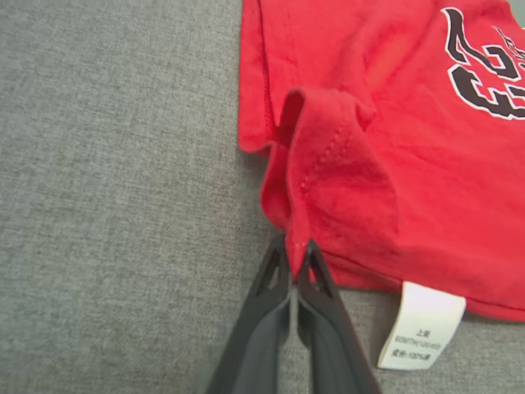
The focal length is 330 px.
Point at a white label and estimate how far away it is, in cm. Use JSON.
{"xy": [422, 325], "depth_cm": 11.5}
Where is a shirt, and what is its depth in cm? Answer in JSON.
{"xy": [460, 221], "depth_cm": 15.3}
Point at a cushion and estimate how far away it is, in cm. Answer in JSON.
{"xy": [19, 234], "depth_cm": 9.5}
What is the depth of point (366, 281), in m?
0.12
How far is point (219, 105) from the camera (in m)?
0.14
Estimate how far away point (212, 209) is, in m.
0.12
